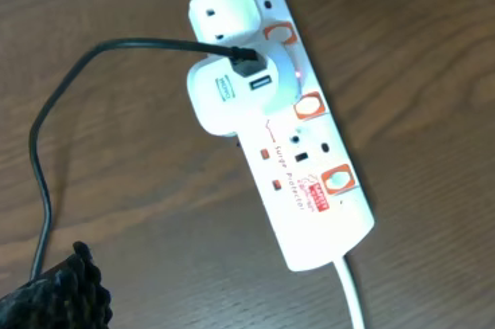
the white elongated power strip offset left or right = Left 2.9 cm.
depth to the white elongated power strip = 27.0 cm.
